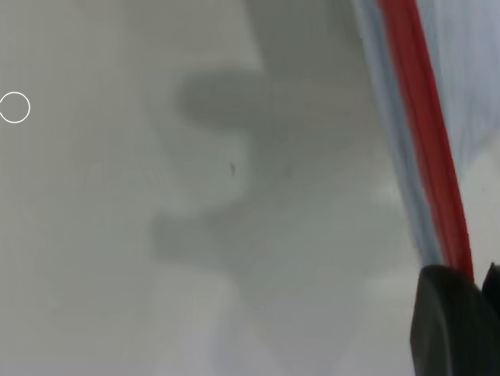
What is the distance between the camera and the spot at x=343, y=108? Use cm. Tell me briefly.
27.9 cm from the camera.
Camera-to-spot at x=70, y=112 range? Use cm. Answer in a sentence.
It's 27.8 cm away.
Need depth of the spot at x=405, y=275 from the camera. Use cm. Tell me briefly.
Roughly 29.2 cm from the viewpoint.
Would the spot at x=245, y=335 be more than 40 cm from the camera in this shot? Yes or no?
No.
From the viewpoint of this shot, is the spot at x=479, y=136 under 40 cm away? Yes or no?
Yes.
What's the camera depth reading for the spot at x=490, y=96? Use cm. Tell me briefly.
Somewhere near 28.1 cm.
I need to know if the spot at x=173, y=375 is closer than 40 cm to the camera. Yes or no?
Yes.
